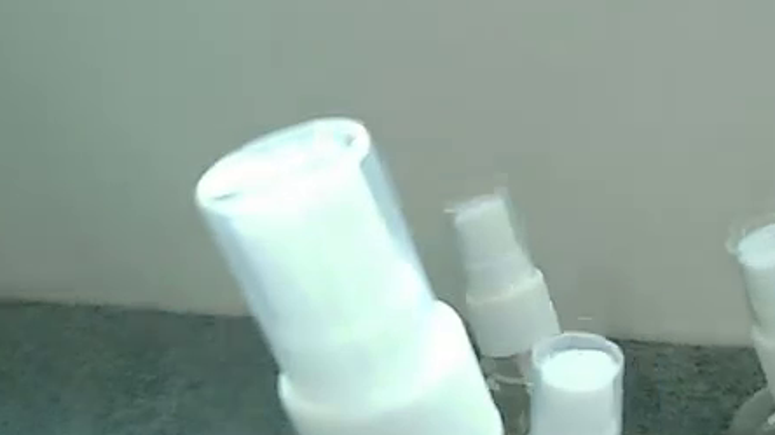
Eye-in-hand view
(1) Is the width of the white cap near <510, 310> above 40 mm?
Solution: no
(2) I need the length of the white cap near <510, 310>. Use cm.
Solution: 4.2
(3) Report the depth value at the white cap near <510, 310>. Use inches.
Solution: 7.9
